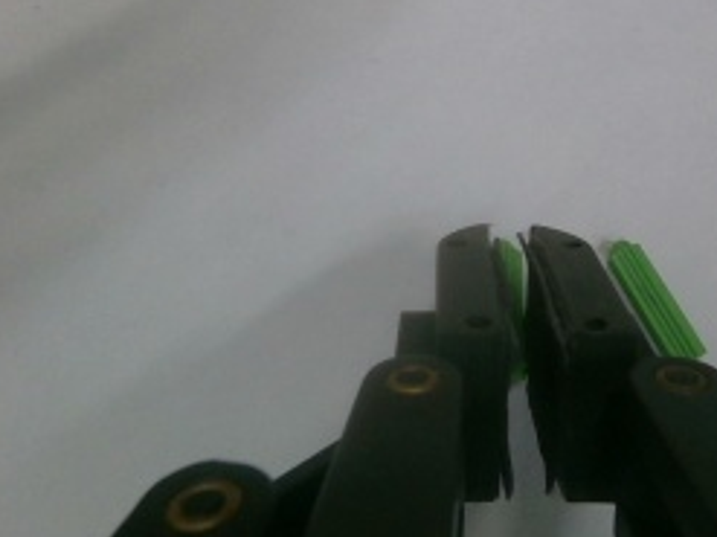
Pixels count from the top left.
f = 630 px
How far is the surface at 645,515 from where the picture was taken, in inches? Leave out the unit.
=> 2.6
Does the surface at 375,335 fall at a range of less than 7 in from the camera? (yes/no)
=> yes
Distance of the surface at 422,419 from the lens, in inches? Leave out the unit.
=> 2.6
